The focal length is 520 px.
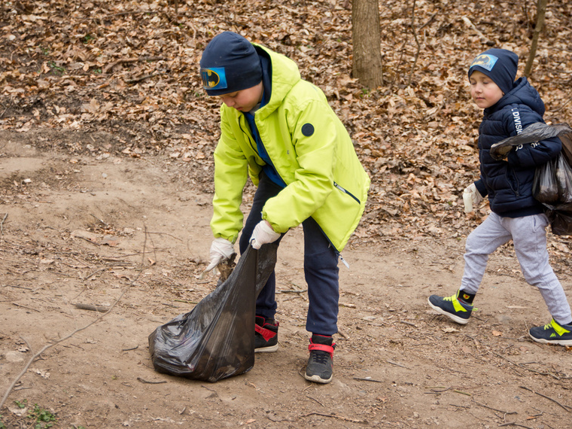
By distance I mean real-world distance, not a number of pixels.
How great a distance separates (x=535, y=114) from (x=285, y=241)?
280 cm

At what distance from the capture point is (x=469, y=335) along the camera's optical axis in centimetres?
387

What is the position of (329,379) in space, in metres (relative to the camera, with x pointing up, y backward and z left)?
(-0.91, -2.86, -0.24)

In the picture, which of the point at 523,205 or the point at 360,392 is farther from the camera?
the point at 523,205

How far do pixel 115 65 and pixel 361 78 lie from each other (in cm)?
400

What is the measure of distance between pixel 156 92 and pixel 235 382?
619 centimetres

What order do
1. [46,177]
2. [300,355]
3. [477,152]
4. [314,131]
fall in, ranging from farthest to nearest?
[477,152] > [46,177] > [300,355] > [314,131]

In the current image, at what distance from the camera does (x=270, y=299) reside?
3.18m

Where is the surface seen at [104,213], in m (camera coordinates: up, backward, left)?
(0.01, -5.31, 1.85)

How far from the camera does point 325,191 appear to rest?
8.25ft

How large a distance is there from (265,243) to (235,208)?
0.33m

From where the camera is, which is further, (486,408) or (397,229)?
(397,229)

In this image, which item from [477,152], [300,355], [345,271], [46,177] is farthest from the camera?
[477,152]

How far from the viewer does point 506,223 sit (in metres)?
3.64

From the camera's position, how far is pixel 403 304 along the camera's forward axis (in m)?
4.35

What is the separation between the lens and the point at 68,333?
286 cm

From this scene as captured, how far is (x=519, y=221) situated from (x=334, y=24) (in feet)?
24.7

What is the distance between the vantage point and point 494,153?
3.45 m

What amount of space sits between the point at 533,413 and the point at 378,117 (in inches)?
215

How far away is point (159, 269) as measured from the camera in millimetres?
4430

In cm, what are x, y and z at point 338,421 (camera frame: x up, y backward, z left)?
(-102, -256, -26)

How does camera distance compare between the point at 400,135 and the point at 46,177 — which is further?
the point at 400,135

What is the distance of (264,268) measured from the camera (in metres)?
2.81
